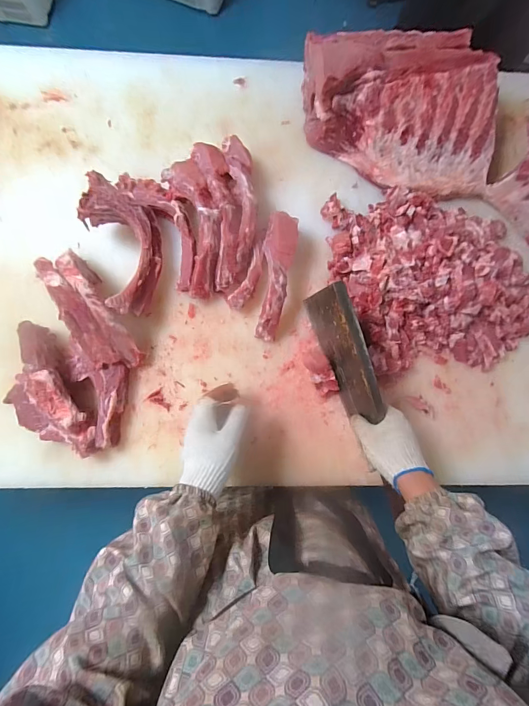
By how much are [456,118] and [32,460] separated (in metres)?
0.939

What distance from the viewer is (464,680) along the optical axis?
228 millimetres

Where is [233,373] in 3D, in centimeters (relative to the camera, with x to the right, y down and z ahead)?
(-5.6, 3.6, 60.3)

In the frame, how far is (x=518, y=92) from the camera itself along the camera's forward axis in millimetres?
691

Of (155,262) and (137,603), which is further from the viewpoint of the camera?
(155,262)

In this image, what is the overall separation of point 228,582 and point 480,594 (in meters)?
0.276

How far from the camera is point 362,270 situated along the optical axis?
1.886 feet

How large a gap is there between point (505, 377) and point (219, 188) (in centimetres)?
60.7

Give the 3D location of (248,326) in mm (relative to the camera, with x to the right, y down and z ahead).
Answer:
(-29, -47, 609)

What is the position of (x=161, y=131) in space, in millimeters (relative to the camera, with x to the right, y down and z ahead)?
(-192, -412, 627)

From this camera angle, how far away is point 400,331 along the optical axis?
0.581 m

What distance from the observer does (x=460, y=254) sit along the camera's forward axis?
583 mm

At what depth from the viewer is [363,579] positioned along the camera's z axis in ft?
1.323

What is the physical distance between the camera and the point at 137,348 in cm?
57.3

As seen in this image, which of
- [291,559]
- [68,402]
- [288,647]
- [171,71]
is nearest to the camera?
[288,647]

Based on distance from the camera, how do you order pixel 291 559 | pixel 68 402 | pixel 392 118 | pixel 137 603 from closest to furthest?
pixel 137 603 → pixel 291 559 → pixel 68 402 → pixel 392 118

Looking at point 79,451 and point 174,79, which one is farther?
point 174,79

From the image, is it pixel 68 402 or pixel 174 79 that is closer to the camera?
pixel 68 402

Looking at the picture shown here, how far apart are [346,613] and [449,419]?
17.37 inches

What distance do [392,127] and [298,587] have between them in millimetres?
695

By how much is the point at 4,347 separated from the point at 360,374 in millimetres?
605

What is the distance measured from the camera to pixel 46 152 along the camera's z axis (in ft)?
1.991

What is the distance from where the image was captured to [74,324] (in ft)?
1.725
